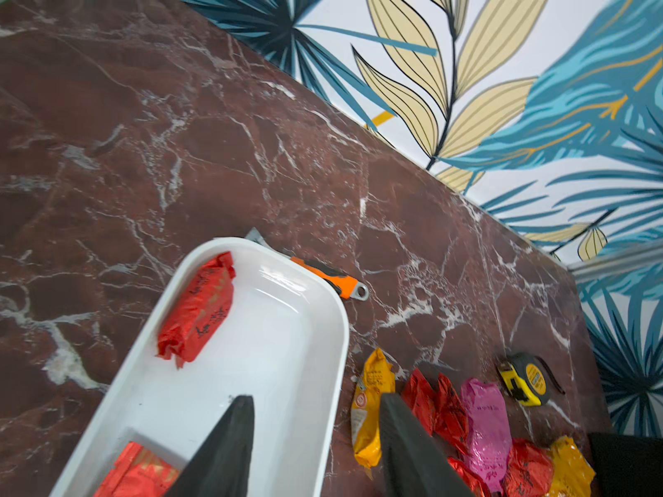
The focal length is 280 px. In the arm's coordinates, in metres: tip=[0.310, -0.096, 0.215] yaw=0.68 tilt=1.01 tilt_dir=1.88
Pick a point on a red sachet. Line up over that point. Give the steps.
Red sachet: at (199, 313)
Where the gripper would land: (203, 394)
Gap right in the picture ≈ -0.023 m
Gap up in the picture ≈ 0.056 m
Picture right, in the arm's axes = (cos(yaw), sin(yaw)) = (cos(0.68), sin(0.68)) = (0.778, 0.629)
Picture up, in the arm's axes = (-sin(yaw), cos(yaw)) = (-0.629, 0.778)
Move = gap right × picture right + gap up × picture up = -0.023 × (0.778, 0.629) + 0.056 × (-0.629, 0.778) = (-0.053, 0.029) m
Target = tip + move = (0.310, -0.096) + (-0.053, 0.029) = (0.257, -0.067) m
Distance to move = √((-0.053)² + 0.029²) = 0.060 m
Lined up already (within 0.02 m)? 0.060 ≥ 0.02, so no
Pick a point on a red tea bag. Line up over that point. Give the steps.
Red tea bag: at (417, 394)
Where the gripper would land: (203, 394)
Gap right in the picture ≈ 0.233 m
Gap up in the picture ≈ -0.002 m
Picture right, in the arm's axes = (cos(yaw), sin(yaw)) = (cos(0.68), sin(0.68)) = (0.778, 0.629)
Picture up, in the arm's axes = (-sin(yaw), cos(yaw)) = (-0.629, 0.778)
Move = gap right × picture right + gap up × picture up = 0.233 × (0.778, 0.629) + (-0.002) × (-0.629, 0.778) = (0.183, 0.145) m
Target = tip + move = (0.310, -0.096) + (0.183, 0.145) = (0.493, 0.049) m
Distance to move = √(0.183² + 0.145²) = 0.233 m
Lined up already (within 0.02 m)? 0.233 ≥ 0.02, so no
